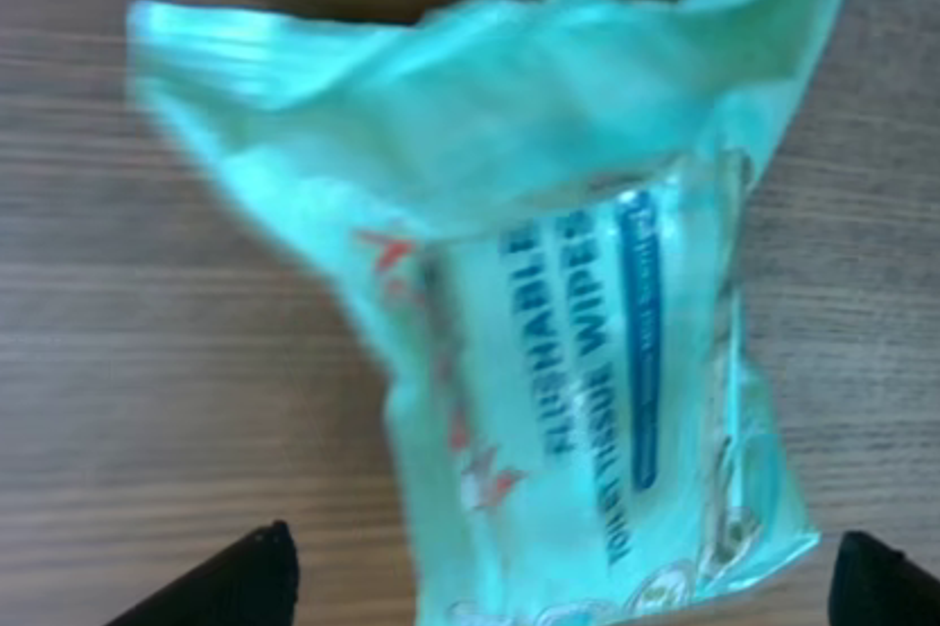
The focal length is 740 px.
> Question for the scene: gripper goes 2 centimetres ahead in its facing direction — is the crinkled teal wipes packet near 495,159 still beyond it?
no
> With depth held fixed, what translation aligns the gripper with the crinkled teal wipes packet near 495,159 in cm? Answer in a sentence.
The planar move that aligns the end effector with the crinkled teal wipes packet near 495,159 is 0.7 centimetres left and 5.1 centimetres up.
